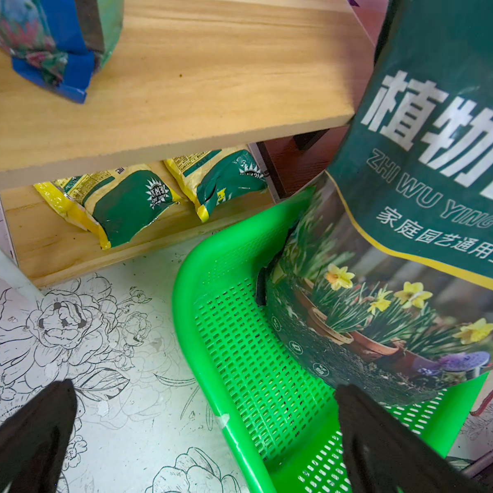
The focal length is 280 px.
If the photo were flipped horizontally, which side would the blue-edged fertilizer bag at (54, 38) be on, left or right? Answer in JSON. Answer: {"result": "right"}
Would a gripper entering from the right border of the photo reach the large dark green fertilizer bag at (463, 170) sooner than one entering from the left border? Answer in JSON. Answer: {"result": "yes"}
